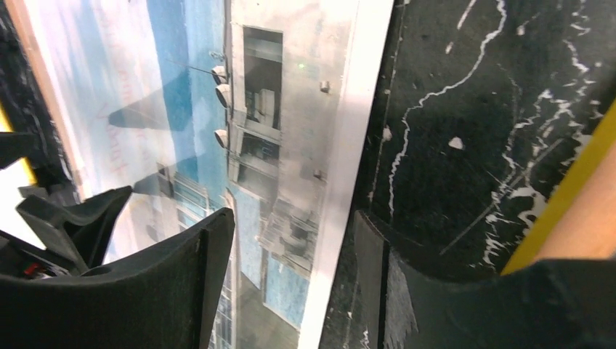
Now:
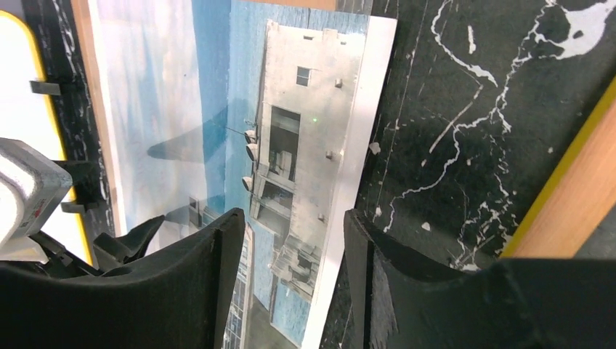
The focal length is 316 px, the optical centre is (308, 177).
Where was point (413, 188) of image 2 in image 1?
[435, 91]
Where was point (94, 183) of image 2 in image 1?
[56, 163]
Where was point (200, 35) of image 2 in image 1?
out of view
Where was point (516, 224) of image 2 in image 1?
[599, 115]
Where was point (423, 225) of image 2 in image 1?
[452, 143]
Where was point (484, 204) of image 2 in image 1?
[546, 93]
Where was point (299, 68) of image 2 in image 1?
out of view
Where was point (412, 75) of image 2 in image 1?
out of view
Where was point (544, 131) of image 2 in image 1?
out of view
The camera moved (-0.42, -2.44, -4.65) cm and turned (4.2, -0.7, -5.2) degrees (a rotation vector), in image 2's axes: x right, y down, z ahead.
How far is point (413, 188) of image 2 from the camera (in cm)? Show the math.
In image 1: (435, 91)
Lens distortion: small
With the camera's turn undone = (435, 91) rotated by (-4.2, 0.7, 5.2) degrees = (444, 127)
Disparity in y = 127 - 188 = -61 px
Pixels from centre = 127 - 177 = -50 px
Depth = (focal length * move down - pixels from centre * move ahead) / disparity = (316 * (-2.44) - (-50) * (-4.65)) / (-61) = (-771.04 - 232.5) / (-61) = -1003.54 / (-61) = 16.5 cm
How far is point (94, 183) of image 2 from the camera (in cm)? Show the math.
In image 1: (56, 163)
Lens distortion: small
With the camera's turn undone = (56, 163) rotated by (-4.2, 0.7, 5.2) degrees = (64, 164)
Disparity in x = 64 - 94 = -30 px
Pixels from centre = 64 - 308 = -244 px
Depth = (focal length * move right - pixels from centre * move ahead) / disparity = (316 * (-0.42) - (-244) * (-4.65)) / (-30) = (-132.72 - 1134.6) / (-30) = -1267.32 / (-30) = 42.2 cm
